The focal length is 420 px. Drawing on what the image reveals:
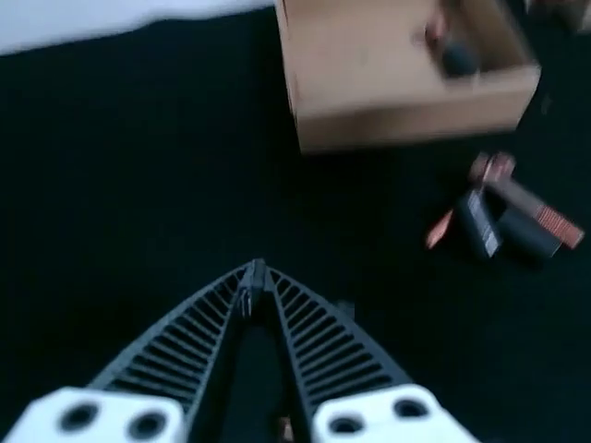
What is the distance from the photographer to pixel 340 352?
9.1 cm

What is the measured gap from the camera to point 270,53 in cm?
35.3

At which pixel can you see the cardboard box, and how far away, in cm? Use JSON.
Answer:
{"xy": [368, 88], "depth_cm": 31.2}

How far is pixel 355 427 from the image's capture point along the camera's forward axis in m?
0.074

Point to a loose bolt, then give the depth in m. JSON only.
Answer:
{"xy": [534, 210], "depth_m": 0.231}

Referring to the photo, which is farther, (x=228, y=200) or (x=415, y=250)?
(x=228, y=200)

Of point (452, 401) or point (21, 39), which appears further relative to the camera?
point (21, 39)

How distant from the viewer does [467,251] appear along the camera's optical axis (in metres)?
0.238

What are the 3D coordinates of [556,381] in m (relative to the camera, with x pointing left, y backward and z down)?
(-0.123, -0.197, 0.075)

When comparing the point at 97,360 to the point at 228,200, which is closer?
the point at 97,360

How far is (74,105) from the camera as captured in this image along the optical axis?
0.348 meters

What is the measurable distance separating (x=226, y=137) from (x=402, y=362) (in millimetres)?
196

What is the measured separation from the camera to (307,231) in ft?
0.848

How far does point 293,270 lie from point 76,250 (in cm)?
14.4

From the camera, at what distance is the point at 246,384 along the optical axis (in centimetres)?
21.4

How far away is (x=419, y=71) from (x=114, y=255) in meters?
0.253

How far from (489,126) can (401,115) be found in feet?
0.217

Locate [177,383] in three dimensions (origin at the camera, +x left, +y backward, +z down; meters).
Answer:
(0.024, -0.084, 0.032)

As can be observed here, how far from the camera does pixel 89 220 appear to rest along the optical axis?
0.284 meters
